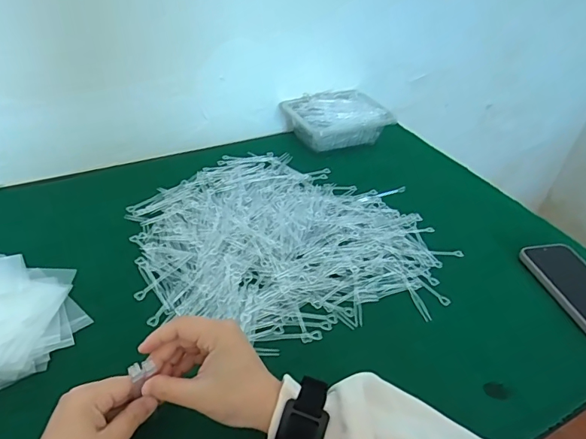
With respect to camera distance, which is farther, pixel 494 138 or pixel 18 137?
pixel 494 138

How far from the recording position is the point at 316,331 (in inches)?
19.86

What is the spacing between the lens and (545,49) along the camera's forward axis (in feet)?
3.76

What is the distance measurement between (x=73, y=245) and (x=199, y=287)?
0.593ft

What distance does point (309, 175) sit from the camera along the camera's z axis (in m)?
0.74

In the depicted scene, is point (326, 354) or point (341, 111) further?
point (341, 111)

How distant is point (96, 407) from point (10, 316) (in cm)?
17.8

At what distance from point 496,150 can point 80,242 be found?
111.9cm

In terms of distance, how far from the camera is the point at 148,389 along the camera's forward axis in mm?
368

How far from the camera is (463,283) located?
0.69m

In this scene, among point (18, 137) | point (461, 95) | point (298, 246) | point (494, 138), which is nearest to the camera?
point (298, 246)

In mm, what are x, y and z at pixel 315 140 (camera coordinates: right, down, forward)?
(37, -132, 774)

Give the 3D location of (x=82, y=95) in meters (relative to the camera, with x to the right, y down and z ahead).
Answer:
(-0.318, -0.188, 0.687)

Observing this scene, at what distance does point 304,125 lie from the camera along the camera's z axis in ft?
2.54

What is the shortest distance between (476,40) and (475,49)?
0.96 inches

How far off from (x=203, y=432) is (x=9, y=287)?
284mm

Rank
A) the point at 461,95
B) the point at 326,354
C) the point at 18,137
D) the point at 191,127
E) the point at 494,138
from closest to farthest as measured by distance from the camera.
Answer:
1. the point at 326,354
2. the point at 18,137
3. the point at 191,127
4. the point at 461,95
5. the point at 494,138

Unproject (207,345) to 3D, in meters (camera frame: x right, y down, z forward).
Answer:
(-0.068, 0.100, 0.366)

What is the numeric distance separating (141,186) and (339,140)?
1.100 feet

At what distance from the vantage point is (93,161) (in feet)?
2.32

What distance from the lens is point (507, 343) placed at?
65.3cm

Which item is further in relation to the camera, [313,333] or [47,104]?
[47,104]

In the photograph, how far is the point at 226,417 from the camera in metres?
0.36
